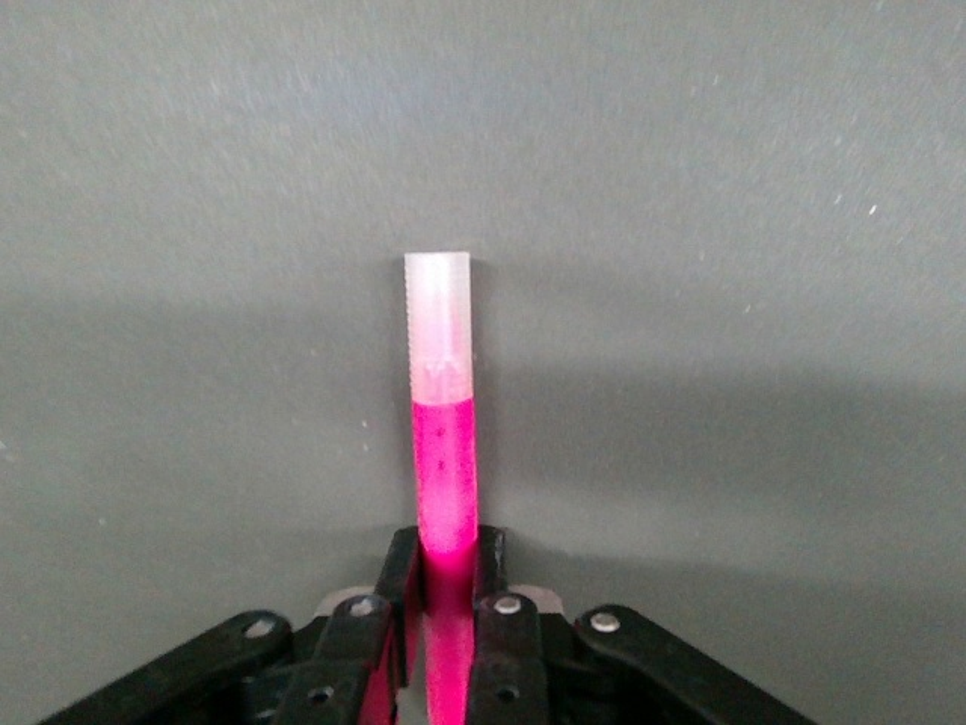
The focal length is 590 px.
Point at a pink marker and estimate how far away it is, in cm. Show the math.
Location: (438, 278)
Opposite edges: (417, 489), (476, 487)
Size in pixels = √((476 - 417)² + (489 - 487)²) = 59 px
Physical size ≈ 1.4 cm
Distance = focal length × physical size / size in pixels = 590 × 1.4 / 59 = 14.0 cm
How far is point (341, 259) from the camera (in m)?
0.146
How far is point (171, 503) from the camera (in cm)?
16.0
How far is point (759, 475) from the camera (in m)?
0.153
